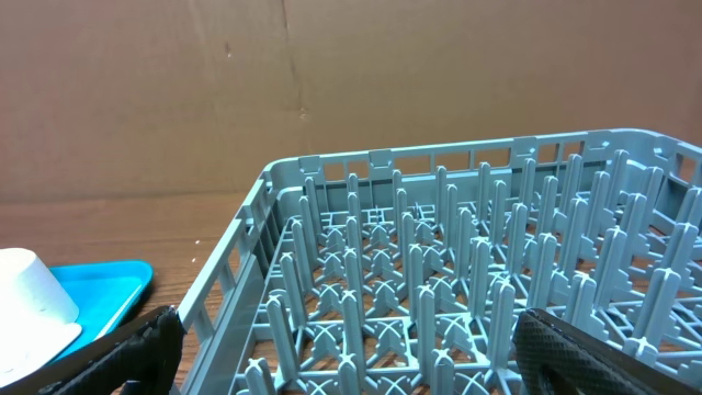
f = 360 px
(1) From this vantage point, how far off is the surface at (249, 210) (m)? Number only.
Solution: 0.302
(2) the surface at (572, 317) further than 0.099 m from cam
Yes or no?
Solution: Yes.
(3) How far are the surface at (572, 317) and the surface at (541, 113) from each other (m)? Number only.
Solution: 0.410
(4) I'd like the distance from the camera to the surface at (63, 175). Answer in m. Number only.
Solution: 0.688
